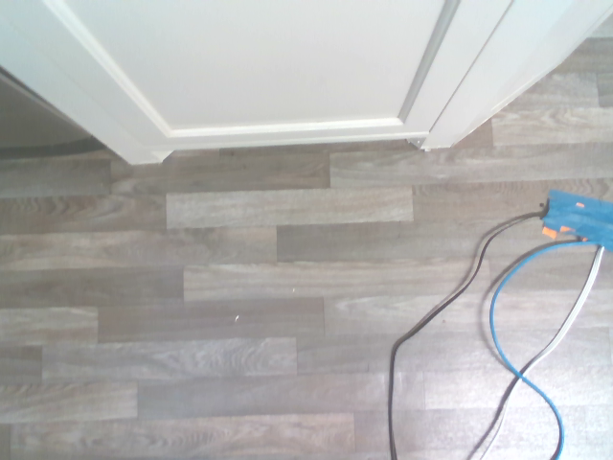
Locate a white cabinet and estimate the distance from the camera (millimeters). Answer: (286,77), 718 millimetres
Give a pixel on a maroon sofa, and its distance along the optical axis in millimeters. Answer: Not in view.
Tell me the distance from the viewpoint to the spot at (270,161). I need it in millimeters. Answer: 1057
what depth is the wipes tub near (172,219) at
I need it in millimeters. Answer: Can't see any wipes tub.
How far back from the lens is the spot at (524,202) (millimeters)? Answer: 1046
